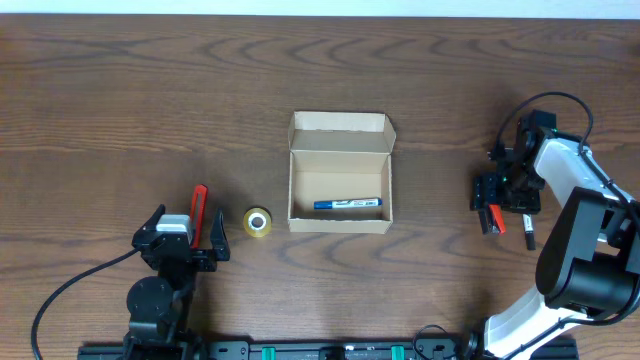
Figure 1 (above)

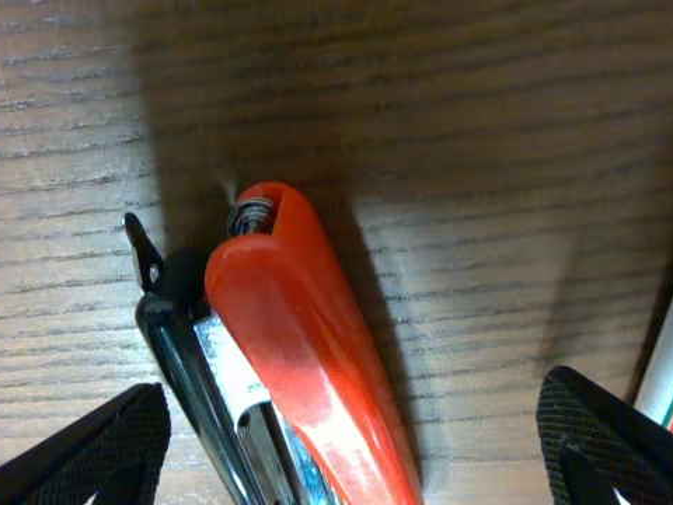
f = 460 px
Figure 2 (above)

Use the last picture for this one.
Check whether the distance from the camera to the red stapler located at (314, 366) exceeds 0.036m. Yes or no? Yes.
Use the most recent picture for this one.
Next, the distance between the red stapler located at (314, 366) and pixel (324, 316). 0.008m.
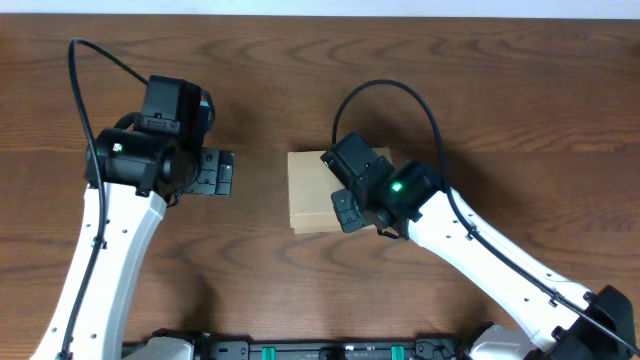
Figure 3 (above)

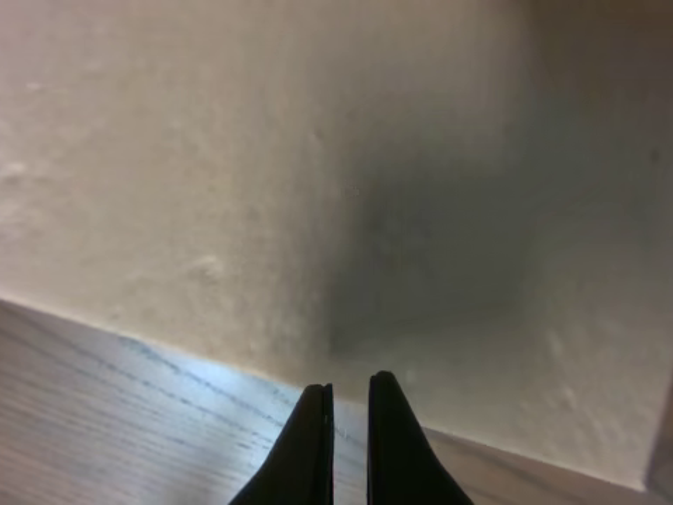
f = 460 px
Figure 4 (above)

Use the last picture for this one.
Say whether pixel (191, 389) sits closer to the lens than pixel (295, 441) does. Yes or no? No.
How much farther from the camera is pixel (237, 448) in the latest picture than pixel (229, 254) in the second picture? 0.193m.
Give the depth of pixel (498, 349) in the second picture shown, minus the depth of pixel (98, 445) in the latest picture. -0.160m.
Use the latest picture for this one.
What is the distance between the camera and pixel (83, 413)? 0.256m.
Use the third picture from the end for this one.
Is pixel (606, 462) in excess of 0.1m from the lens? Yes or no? No.
